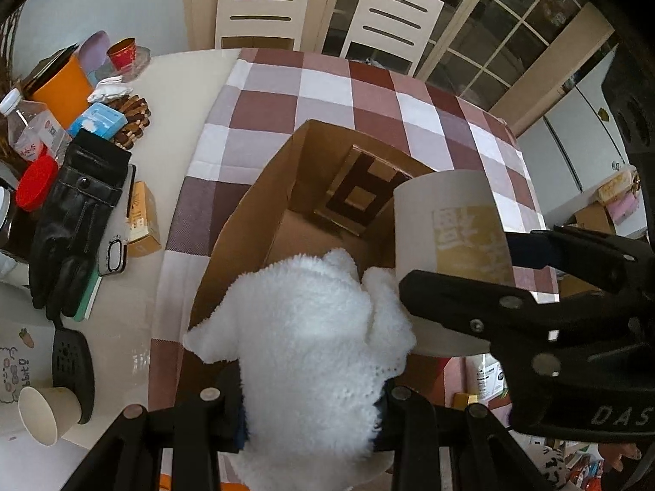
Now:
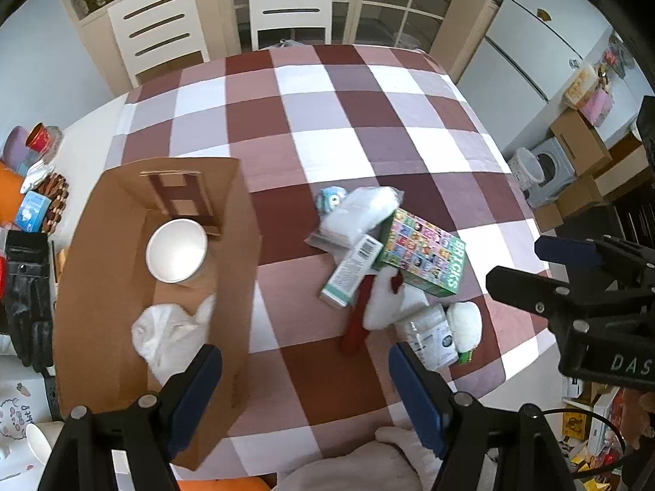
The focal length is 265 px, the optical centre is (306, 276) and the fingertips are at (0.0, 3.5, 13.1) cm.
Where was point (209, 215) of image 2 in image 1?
[374, 216]
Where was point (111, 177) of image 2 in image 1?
[307, 130]
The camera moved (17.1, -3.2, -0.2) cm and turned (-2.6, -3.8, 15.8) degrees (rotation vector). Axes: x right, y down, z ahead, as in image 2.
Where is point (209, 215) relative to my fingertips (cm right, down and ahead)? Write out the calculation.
Match in image 1: (374, 216)
Lens distortion: small
Corrected for the turn = (374, 216) rotated by (2.6, 3.8, -15.8) degrees = (373, 183)
Parallax in x = 373 - 209 = 164 px
Pixels from centre = 373 - 306 = 67 px
Depth = (focal length · move right - pixels from centre · move ahead) / parallax = (265 · 17.1 - 67 · (-0.2)) / 164 = (4531.5 - (-13.4)) / 164 = 4544.9 / 164 = 27.7 cm
Right of the camera ≈ -10.8 cm
Down from the camera ≈ -6.8 cm
From the fingertips = (right, down, depth) - fingertips = (-10.8, -6.8, 27.7) - (0.0, 3.5, 13.1) = (-10.8, -10.3, 14.6) cm
Between the fingers? no
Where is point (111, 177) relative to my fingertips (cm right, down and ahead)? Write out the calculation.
Match in image 1: (307, 130)
Lens distortion: too large to triangulate
Depth by eye ≈ 19.1 cm
Right of the camera ≈ -18.9 cm
Down from the camera ≈ -9.6 cm
From the fingertips = (right, down, depth) - fingertips = (-18.9, -9.6, 19.1) - (0.0, 3.5, 13.1) = (-18.9, -13.1, 6.0) cm
Between the fingers? no
